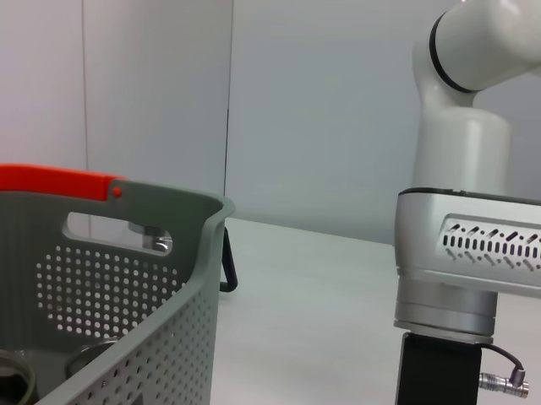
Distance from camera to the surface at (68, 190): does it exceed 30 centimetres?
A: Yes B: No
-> A
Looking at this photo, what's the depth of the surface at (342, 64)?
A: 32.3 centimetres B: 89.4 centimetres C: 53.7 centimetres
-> B
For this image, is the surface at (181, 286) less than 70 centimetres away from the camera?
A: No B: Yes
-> B
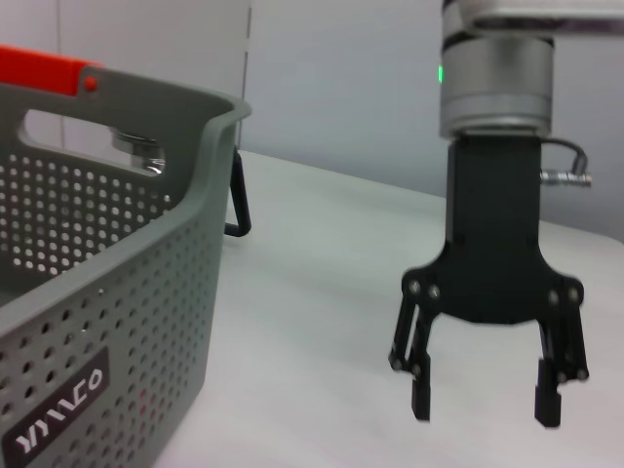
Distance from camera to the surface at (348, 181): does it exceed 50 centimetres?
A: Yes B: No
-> A
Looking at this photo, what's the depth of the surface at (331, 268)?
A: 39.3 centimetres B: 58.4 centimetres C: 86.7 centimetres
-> B
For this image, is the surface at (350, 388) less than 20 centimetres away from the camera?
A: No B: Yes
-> A
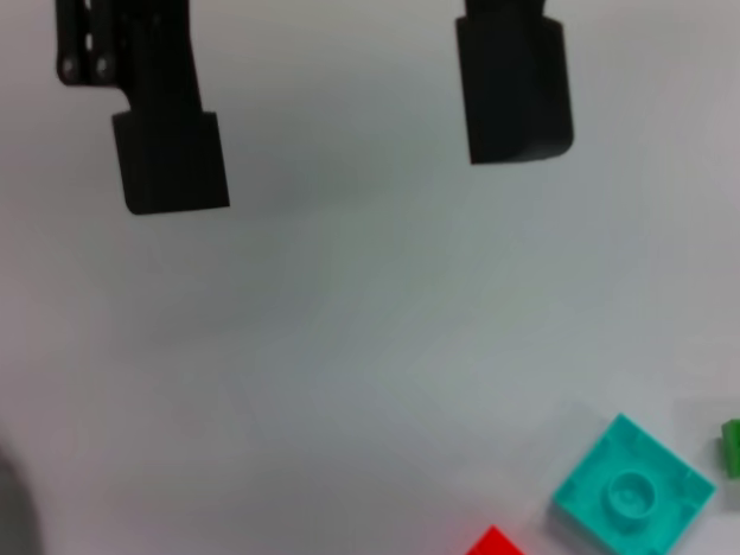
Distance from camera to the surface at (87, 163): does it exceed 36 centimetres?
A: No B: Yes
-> A
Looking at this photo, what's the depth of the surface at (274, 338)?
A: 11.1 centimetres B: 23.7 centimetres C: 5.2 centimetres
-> B
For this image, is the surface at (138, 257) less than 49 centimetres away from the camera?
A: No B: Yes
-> B
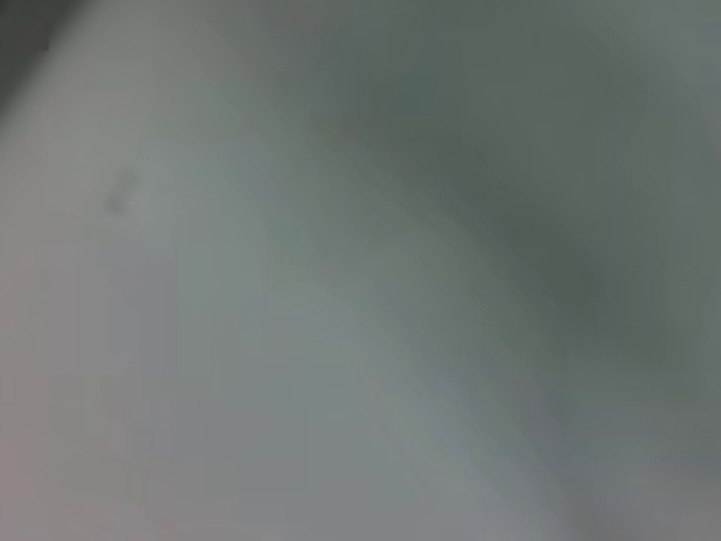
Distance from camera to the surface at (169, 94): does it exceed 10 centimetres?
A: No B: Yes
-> B
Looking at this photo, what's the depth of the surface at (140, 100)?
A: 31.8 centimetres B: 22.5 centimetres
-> B
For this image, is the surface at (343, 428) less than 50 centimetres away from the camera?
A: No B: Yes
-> B
